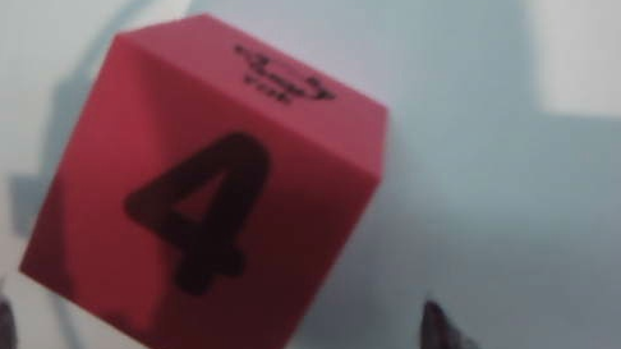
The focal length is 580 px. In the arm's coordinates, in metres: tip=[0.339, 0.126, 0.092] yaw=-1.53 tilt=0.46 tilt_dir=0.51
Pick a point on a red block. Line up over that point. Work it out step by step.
Red block: pixel (216, 179)
Going straight down, the gripper lands at: (227, 297)
Gap right in the picture ≈ -0.001 m
Gap up in the picture ≈ 0.021 m
Picture right, in the arm's axes = (cos(yaw), sin(yaw)) = (cos(-1.53), sin(-1.53)) = (0.041, -0.999)
Picture up, in the arm's axes = (-sin(yaw), cos(yaw)) = (0.999, 0.041)
Move = gap right · picture right + gap up · picture up = -0.001 · (0.041, -0.999) + 0.021 · (0.999, 0.041) = (0.021, 0.002) m
New position = tip + move = (0.339, 0.126) + (0.021, 0.002) = (0.360, 0.128) m
Distance to move = √(0.021² + 0.002²) = 0.021 m
Lined up before the move (within 0.02 m)? 0.021 ≥ 0.02, so no
